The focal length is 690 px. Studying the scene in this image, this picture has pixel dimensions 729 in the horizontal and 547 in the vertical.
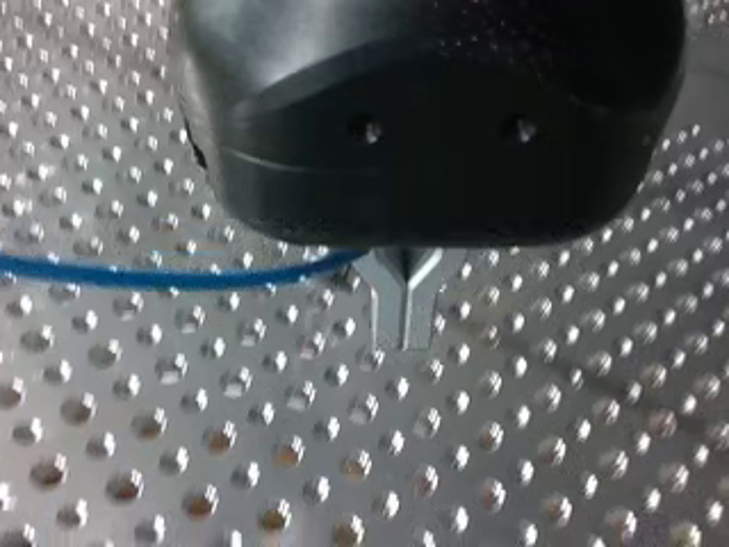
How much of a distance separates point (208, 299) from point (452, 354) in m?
0.083

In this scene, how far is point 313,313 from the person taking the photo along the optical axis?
9.13 inches

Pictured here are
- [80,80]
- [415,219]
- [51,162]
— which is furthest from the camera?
[80,80]

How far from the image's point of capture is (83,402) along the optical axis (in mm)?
194

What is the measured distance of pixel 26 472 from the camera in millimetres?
178

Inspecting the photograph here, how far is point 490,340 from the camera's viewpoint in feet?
0.784

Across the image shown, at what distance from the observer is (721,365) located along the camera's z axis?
0.254 metres

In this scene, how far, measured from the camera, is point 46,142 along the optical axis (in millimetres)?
262

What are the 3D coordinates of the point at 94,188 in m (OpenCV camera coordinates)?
(-0.098, -0.031, 0.250)

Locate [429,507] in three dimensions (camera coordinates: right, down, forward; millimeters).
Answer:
(18, 66, 194)

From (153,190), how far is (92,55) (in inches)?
3.57

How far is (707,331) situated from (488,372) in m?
0.096

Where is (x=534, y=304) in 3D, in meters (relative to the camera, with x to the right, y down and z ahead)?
(0.062, 0.011, 0.255)

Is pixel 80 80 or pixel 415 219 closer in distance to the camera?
pixel 415 219

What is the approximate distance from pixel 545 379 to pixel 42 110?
0.712 feet

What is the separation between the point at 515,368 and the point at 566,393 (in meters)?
0.018

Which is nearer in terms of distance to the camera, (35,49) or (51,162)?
(51,162)

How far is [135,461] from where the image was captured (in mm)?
186

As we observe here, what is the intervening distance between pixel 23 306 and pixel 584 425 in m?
0.180

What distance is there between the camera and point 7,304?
211 millimetres

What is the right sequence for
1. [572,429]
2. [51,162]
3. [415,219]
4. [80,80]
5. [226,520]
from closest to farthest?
[415,219]
[226,520]
[572,429]
[51,162]
[80,80]

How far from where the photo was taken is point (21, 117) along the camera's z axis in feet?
0.880

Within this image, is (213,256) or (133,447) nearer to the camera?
(133,447)
